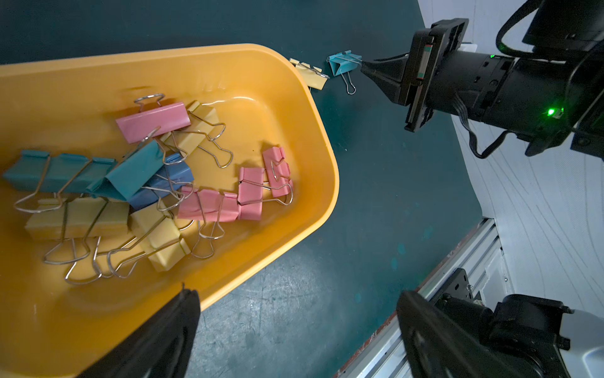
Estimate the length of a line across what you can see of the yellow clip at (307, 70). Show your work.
Physical size ≈ 4.8 cm
Edges: (296, 59), (323, 86)
Size in the image = √((323 − 296)² + (86 − 59)²) = 38 px
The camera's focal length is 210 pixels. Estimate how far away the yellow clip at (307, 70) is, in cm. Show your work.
Distance from the camera = focal length × physical size / size in the image = 210 × 4.8 / 38 = 26.5 cm
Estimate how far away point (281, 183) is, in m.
0.228
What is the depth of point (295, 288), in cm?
24.2
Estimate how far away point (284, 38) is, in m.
0.273
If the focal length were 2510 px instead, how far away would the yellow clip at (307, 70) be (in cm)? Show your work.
Distance from the camera = focal length × physical size / size in the image = 2510 × 4.8 / 38 = 317.1 cm
